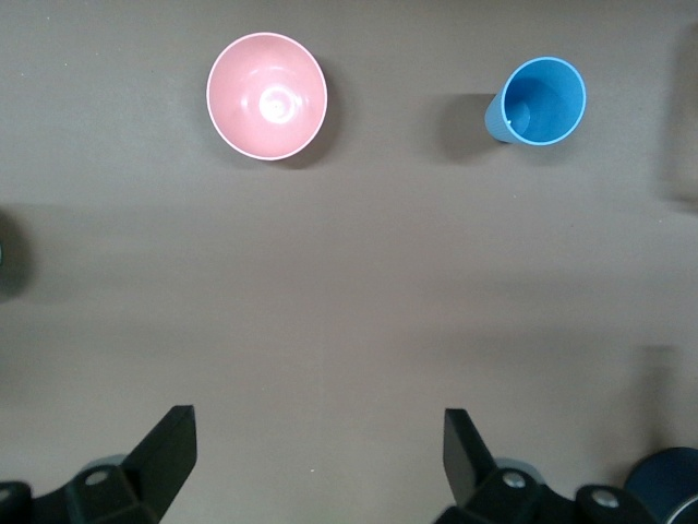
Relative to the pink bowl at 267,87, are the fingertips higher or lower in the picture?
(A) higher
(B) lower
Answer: (B)
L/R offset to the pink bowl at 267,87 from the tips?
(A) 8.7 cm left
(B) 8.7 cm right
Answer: (A)
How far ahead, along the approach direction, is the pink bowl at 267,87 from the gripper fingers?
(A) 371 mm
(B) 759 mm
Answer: (A)
